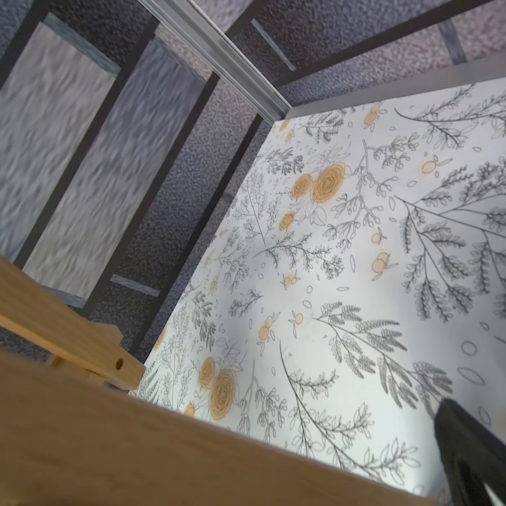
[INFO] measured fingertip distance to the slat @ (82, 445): 70mm
